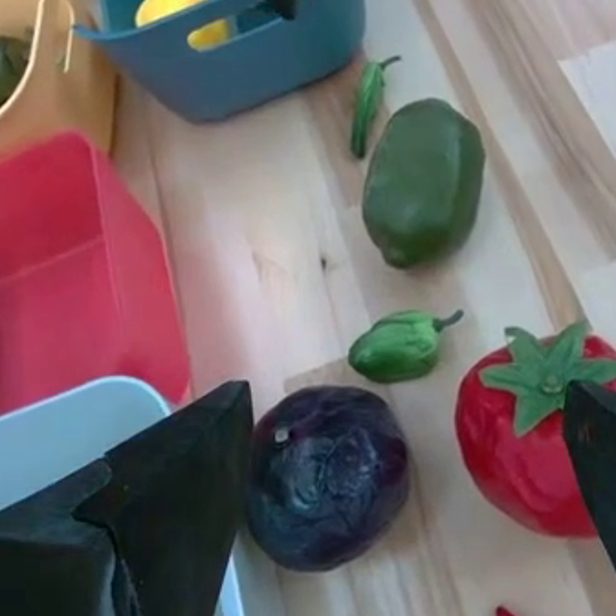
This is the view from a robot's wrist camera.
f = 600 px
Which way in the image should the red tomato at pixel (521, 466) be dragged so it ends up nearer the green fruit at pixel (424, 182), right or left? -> left
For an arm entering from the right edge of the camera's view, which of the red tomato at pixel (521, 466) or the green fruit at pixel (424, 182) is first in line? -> the red tomato
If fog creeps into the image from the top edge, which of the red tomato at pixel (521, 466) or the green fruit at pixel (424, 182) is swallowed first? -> the green fruit
